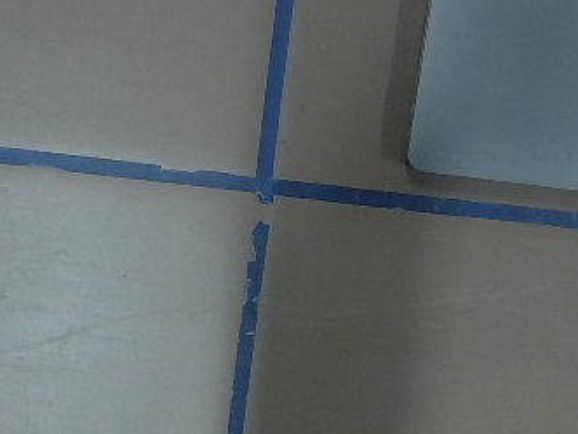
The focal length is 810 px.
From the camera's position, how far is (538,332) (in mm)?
514

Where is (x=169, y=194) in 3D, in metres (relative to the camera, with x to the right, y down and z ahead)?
(-0.072, -0.014, 0.485)

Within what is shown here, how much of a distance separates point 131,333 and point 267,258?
96mm

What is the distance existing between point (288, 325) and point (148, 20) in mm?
202

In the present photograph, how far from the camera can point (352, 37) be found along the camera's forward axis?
19.01 inches

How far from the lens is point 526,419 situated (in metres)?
0.52

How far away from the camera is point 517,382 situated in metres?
0.52

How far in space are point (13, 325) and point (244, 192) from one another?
0.17m

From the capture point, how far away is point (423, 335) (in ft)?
1.67

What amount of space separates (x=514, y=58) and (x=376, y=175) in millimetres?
102

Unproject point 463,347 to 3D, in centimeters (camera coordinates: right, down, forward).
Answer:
(10.7, 8.1, 51.1)

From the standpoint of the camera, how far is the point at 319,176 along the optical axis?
49.1 centimetres

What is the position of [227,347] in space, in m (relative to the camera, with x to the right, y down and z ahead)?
(-0.038, 0.081, 0.499)

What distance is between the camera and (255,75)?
1.577 ft

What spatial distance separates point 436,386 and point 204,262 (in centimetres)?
16.3

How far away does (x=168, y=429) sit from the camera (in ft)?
1.65

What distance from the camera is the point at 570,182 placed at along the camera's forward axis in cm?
49.5

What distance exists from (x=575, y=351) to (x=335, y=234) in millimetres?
165
